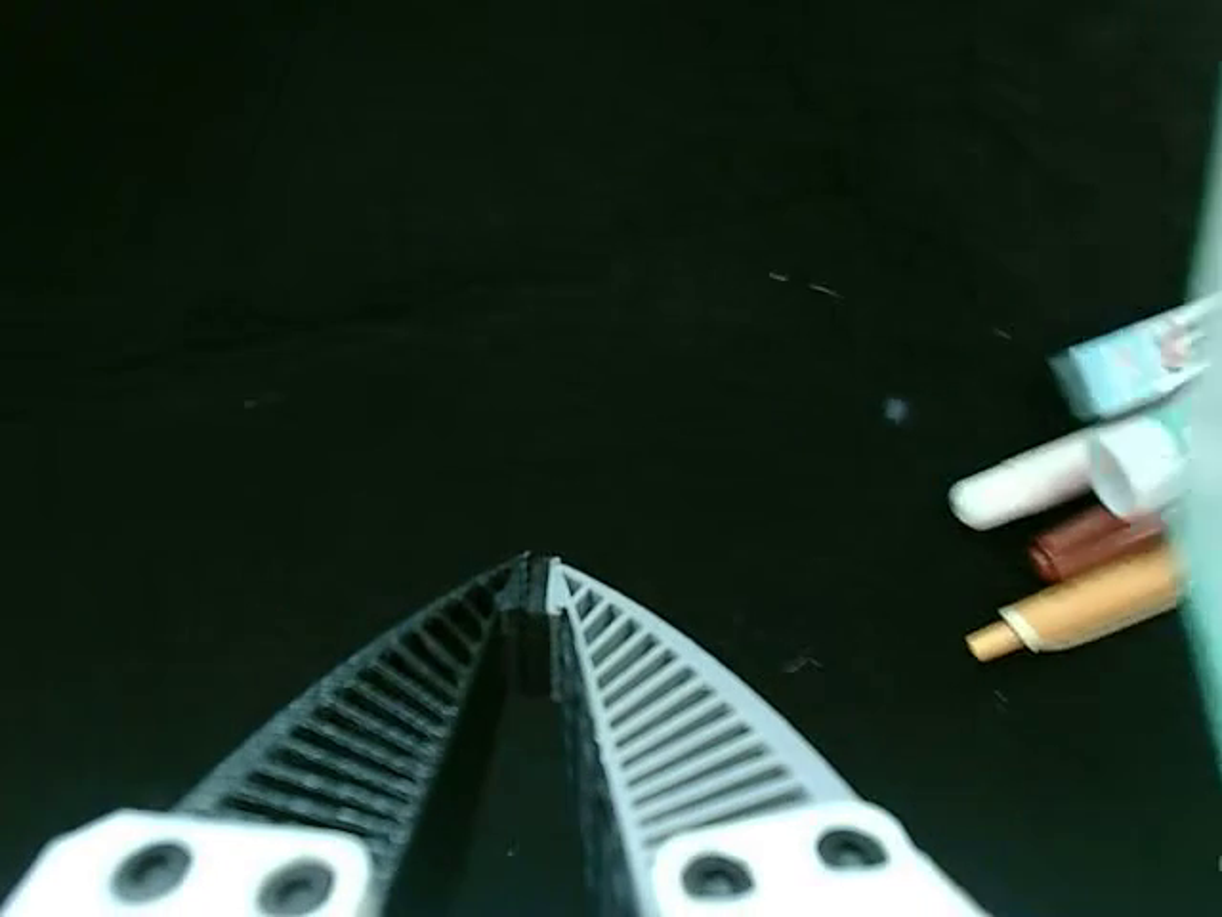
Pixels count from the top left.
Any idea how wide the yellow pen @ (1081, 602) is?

1.5 cm.

